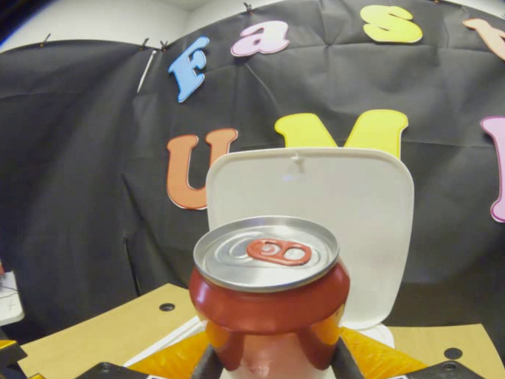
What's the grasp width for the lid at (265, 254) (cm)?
5.6 centimeters

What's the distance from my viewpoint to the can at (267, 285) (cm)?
7.1 centimeters

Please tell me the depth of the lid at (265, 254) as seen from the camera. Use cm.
8.7 centimeters

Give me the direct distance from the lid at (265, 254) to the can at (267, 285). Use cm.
1.8 centimeters

